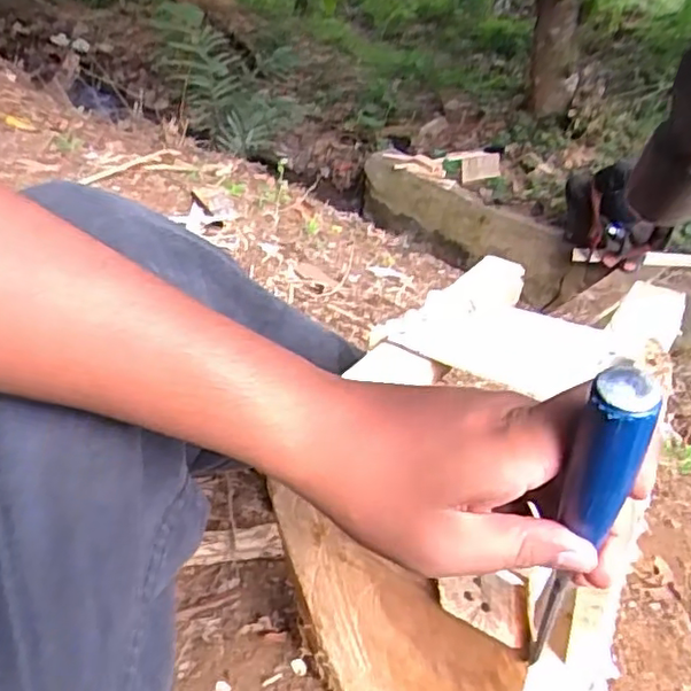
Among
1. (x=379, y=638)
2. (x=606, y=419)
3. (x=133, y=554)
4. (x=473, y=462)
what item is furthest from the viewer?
(x=379, y=638)

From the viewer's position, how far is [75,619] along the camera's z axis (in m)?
0.287

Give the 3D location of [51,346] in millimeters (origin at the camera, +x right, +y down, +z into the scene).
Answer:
(-108, 0, 264)

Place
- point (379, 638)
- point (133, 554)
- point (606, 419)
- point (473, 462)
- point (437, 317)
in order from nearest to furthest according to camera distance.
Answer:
point (606, 419)
point (473, 462)
point (133, 554)
point (379, 638)
point (437, 317)

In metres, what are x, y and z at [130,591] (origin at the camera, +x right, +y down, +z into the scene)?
(-0.091, 0.104, 0.304)

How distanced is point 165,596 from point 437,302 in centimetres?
30.9

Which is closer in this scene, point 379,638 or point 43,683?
point 43,683

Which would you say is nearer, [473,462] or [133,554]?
[473,462]

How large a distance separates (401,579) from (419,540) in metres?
0.168

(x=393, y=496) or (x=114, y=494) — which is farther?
(x=114, y=494)

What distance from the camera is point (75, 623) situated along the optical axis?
0.939 ft

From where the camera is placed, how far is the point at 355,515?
0.276m

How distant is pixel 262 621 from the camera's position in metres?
0.623

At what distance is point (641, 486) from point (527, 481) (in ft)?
0.147

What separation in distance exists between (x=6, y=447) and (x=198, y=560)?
0.379 metres

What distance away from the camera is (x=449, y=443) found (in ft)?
0.888

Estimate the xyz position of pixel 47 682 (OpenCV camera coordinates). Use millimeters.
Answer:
(-114, 129, 274)

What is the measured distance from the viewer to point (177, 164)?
2.345 metres

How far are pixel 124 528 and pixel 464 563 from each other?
0.143m

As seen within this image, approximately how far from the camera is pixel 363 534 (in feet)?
0.912

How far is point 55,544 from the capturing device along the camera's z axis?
294 mm

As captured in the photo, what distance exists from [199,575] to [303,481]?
1.420 feet

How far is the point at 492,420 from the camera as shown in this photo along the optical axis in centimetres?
27.3
